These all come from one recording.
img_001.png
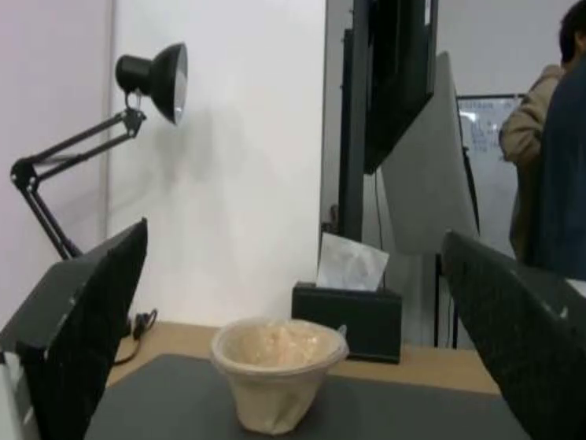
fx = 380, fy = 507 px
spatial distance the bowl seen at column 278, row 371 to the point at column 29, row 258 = 86.6cm.
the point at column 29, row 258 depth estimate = 92.3cm.
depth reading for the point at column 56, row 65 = 93.1cm.
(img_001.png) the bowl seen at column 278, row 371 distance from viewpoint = 35.9cm.
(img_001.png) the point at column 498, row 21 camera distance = 293.9cm.
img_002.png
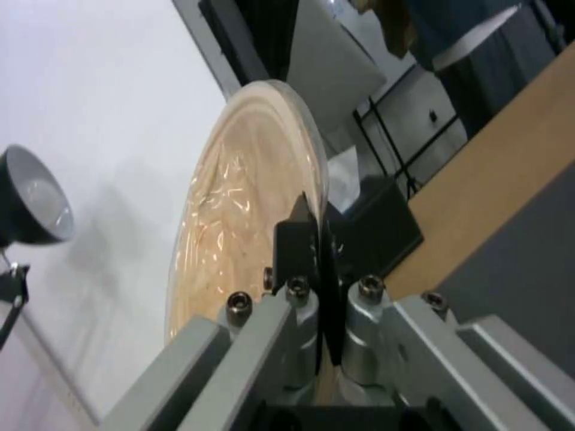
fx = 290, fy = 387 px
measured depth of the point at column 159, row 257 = 60.6cm.
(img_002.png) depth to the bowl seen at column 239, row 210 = 20.1cm.
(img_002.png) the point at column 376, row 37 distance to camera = 252.6cm.
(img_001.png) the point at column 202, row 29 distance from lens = 93.5cm.
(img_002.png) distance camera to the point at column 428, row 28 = 109.9cm.
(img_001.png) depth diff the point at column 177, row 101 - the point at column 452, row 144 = -97.1cm.
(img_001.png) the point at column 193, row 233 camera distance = 92.4cm.
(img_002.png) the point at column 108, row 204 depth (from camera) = 59.3cm.
